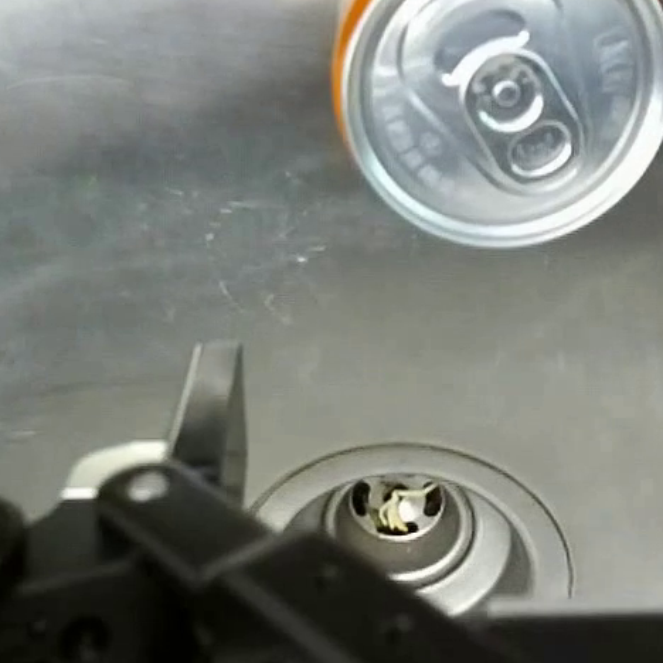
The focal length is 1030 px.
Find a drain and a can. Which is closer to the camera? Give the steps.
Drain: pixel (414, 502), depth ~ 36.4 cm
Can: pixel (503, 74), depth ~ 16.6 cm
Comparison: 16.6 < 36.4
Answer: can
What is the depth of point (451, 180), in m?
0.173
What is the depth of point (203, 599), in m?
0.094
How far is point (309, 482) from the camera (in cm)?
33.2
